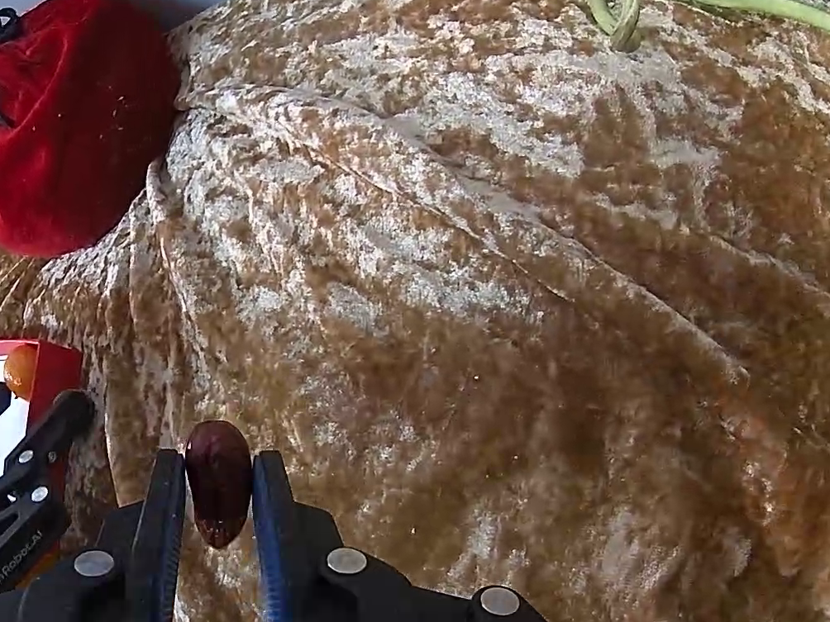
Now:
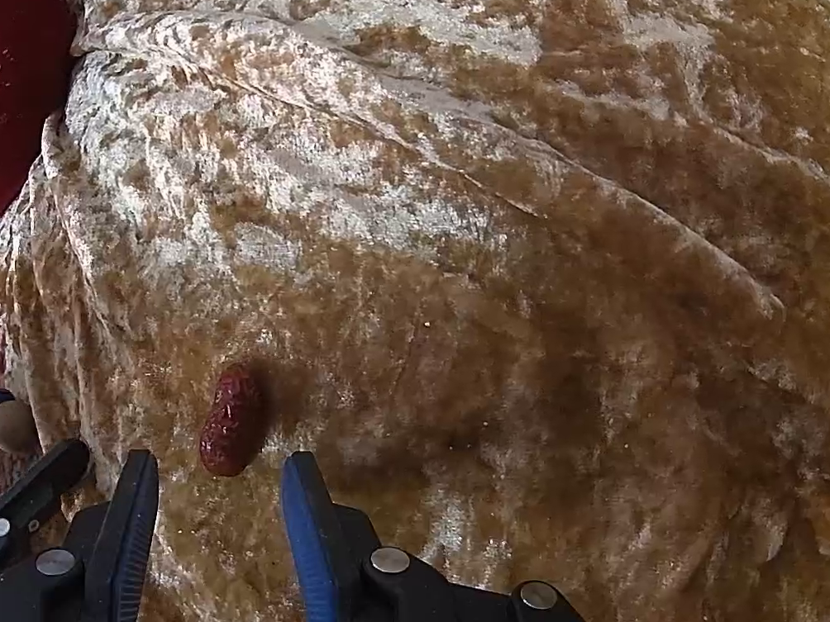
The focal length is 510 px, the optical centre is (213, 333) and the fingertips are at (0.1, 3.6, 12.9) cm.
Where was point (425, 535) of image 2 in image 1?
[460, 547]
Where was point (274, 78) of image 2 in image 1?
[372, 166]
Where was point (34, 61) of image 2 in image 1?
[144, 110]
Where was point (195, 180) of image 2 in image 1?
[294, 241]
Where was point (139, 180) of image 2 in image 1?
[242, 234]
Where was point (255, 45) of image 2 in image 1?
[359, 136]
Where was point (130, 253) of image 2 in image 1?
[230, 296]
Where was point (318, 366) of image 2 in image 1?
[386, 405]
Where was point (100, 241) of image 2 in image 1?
[204, 284]
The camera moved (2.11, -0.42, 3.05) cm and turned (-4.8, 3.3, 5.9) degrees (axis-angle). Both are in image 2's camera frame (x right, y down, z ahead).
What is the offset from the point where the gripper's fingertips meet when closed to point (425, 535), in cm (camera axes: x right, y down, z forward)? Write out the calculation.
Match in image 1: (460, 547)
Lens distortion: too large to triangulate
Depth ≈ 11.1 cm
Right of the camera ≈ 5.2 cm
Down from the camera ≈ 5.0 cm
Offset = (right, down, depth) − fingertips = (5.2, 5.0, 11.1) − (0.1, 3.6, 12.9) = (5.1, 1.4, -1.8) cm
Would the fingertips close on that exact spot? no
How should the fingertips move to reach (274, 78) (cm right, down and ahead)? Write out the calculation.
Match in image 1: (372, 166)
Lens distortion: too large to triangulate
Depth ≈ 12.6 cm
Right of the camera ≈ 1.6 cm
Down from the camera ≈ -7.0 cm
Offset = (right, down, depth) − fingertips = (1.6, -7.0, 12.6) − (0.1, 3.6, 12.9) = (1.5, -10.6, -0.3) cm
Would the fingertips close on that exact spot? no
